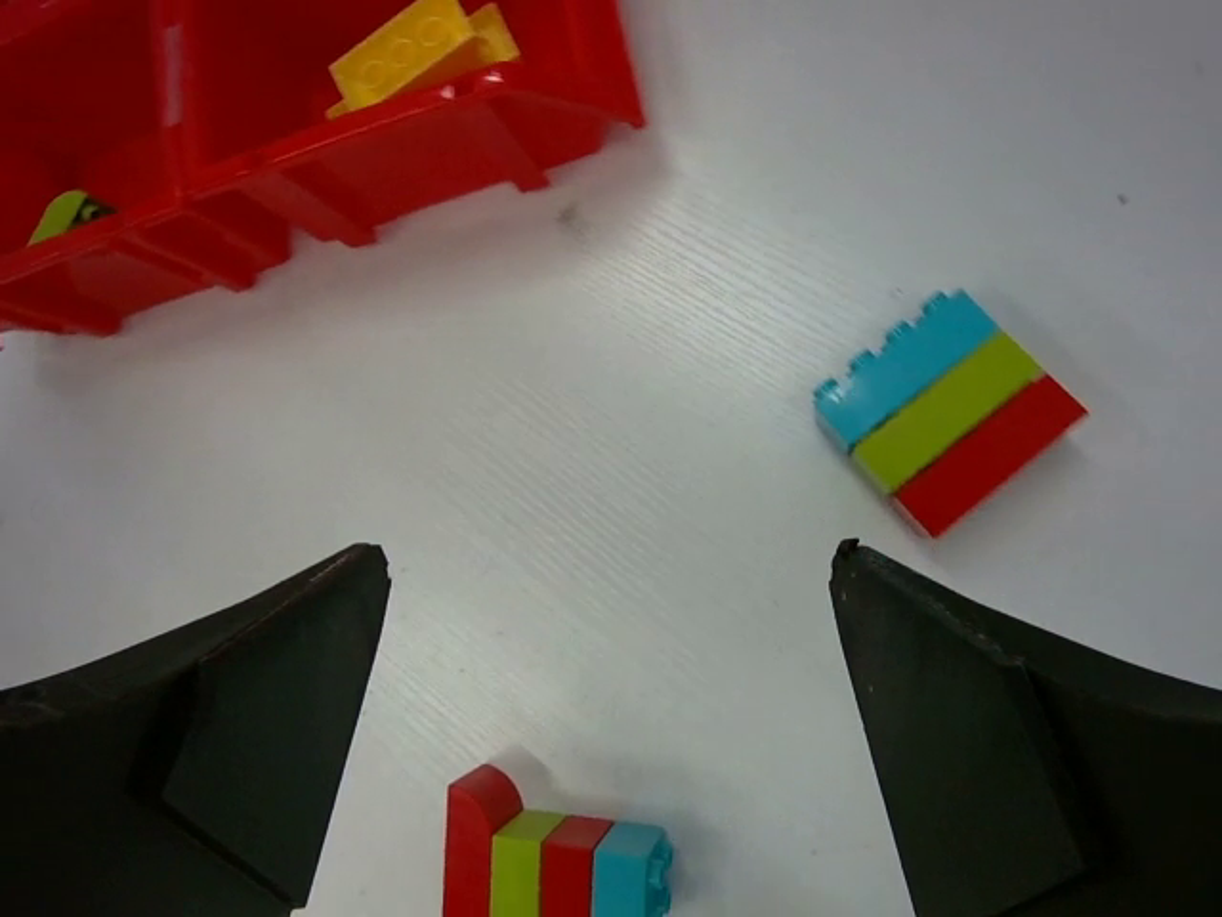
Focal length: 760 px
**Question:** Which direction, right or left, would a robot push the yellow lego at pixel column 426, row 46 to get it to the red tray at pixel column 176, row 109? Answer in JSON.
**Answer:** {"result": "left"}

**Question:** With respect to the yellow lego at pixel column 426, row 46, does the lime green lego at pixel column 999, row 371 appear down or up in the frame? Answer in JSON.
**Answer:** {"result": "down"}

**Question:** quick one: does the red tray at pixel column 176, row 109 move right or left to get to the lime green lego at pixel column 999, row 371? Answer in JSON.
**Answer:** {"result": "right"}

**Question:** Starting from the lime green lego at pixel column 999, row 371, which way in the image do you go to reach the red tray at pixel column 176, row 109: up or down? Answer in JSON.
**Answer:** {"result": "up"}

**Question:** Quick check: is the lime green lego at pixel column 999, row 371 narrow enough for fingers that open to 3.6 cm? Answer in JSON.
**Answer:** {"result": true}

